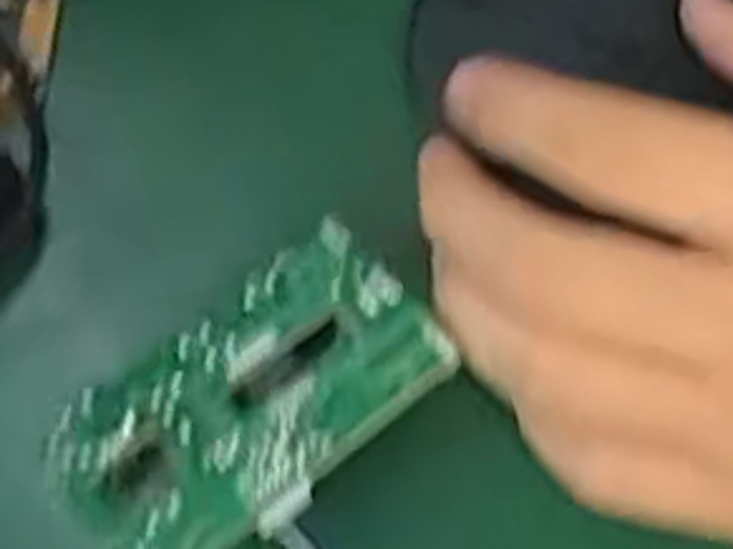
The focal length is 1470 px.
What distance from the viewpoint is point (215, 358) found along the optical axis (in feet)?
0.974

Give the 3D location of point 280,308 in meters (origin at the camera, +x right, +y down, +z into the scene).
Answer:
(-0.018, 0.007, 0.302)

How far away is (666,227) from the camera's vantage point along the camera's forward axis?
0.879 feet

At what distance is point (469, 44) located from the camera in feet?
1.087

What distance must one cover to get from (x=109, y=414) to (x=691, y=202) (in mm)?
122

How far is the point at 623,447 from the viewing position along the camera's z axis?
0.914 ft

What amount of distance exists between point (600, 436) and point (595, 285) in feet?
0.097

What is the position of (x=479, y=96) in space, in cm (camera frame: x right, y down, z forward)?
(2.3, -3.6, 29.7)

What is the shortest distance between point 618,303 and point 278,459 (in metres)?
0.071

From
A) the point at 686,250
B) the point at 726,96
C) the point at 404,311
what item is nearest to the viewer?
the point at 686,250

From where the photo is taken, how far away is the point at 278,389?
0.292 meters

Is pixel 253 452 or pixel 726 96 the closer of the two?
pixel 253 452

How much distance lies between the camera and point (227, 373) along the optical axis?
0.968 ft

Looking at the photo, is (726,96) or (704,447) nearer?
(704,447)

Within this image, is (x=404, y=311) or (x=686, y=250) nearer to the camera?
(x=686, y=250)

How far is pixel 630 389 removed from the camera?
273mm

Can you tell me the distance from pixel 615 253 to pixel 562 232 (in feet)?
0.035

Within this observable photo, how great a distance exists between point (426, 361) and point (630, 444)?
0.136ft

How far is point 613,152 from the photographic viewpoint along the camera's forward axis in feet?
0.898

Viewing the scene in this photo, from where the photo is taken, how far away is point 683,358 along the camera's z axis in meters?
0.267

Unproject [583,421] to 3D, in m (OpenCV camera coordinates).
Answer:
(0.041, 0.028, 0.279)

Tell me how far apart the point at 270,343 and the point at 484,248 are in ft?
0.157

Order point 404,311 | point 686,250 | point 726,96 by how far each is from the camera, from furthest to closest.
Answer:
point 726,96, point 404,311, point 686,250
